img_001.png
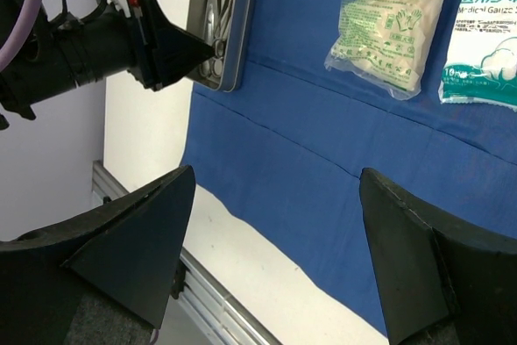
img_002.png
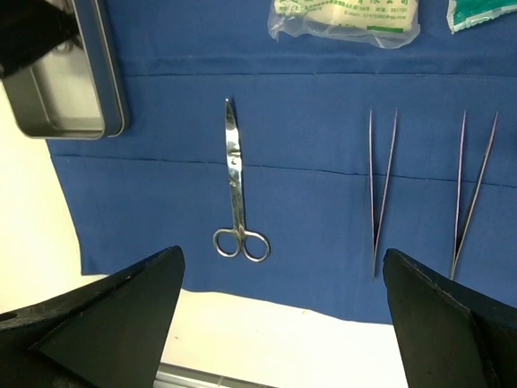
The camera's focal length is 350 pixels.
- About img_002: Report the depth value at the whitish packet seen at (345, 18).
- 19.8 centimetres
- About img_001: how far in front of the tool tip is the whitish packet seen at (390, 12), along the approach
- 15.3 centimetres
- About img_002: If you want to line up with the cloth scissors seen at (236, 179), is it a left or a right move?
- left
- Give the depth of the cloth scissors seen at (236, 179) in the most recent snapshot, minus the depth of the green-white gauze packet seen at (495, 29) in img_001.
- 6.5 centimetres
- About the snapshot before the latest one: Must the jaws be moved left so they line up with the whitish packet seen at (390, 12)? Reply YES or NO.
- NO
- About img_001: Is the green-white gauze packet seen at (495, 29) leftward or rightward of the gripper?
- right
